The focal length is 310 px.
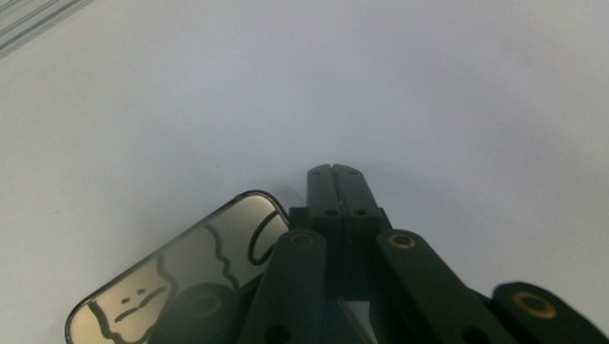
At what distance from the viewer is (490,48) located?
117 millimetres

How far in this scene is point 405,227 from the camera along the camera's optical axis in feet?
0.35

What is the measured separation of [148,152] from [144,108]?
0.058 ft

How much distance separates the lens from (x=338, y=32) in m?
0.12

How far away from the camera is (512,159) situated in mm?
109

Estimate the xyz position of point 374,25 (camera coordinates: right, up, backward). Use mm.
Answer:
(27, 57, -120)

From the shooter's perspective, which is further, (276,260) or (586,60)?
(586,60)

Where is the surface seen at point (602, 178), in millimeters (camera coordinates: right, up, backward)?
(103, -2, -107)

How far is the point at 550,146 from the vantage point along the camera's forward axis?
110 millimetres

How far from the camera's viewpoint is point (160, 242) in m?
0.09

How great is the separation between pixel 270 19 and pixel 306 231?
0.293 ft

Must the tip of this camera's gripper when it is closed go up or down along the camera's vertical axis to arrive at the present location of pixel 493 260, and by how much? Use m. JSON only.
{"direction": "down", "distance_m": 0.023}

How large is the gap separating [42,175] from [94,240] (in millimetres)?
32

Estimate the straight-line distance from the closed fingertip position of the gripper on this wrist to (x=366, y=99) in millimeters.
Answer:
36

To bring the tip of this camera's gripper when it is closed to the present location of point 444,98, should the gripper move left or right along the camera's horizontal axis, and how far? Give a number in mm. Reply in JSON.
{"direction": "right", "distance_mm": 43}

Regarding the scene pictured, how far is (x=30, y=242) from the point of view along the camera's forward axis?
0.11 m

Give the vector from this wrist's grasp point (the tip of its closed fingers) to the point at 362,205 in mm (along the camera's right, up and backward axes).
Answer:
(6, -2, 34)

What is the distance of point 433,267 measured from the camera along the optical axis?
0.06m

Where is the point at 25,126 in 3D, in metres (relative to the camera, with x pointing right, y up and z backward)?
(-0.105, 0.017, -0.117)

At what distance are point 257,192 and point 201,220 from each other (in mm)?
19

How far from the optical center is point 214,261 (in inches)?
3.44

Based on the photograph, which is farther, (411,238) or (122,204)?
(122,204)

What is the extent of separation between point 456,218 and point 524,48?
0.07 metres

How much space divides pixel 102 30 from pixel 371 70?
0.11 meters

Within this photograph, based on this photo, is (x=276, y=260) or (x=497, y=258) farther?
(x=497, y=258)
